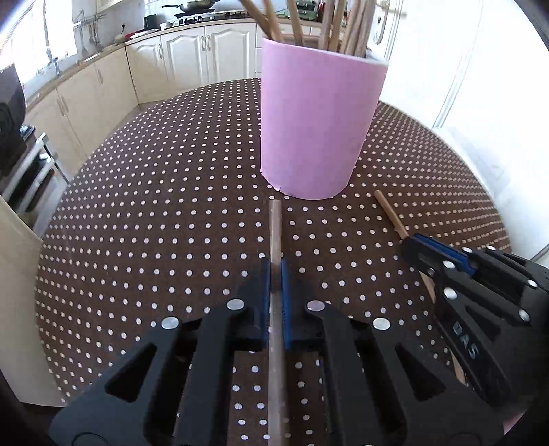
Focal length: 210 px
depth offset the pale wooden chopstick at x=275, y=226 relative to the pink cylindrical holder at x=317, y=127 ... 22 millimeters
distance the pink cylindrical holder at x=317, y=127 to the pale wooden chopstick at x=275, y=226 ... 68 millimeters
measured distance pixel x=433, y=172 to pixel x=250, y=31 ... 1614 millimeters
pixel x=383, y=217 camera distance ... 160 millimeters
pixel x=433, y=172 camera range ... 205 millimeters
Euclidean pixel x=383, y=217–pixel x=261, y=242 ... 100 millimeters
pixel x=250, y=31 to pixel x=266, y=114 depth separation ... 990 millimeters
